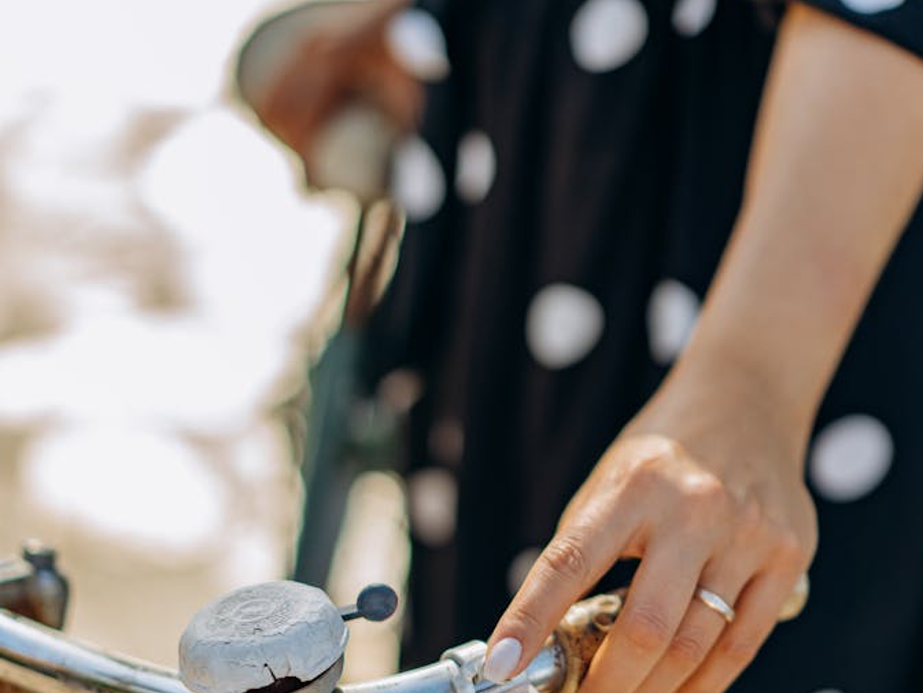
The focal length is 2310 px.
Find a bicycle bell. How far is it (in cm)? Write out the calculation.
Position in the image: (272, 649)
Endpoints: (185, 684), (395, 601)
Apparent span = sqrt((395 - 185)**2 + (684 - 601)**2) = 226 px
Physical span ~ 8.1 cm
Distance from the camera = focal length * physical span / apparent span = 2310 * 8.1 / 226 = 82.8 cm
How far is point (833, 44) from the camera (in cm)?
104.4
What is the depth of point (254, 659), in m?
0.82
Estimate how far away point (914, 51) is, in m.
1.03
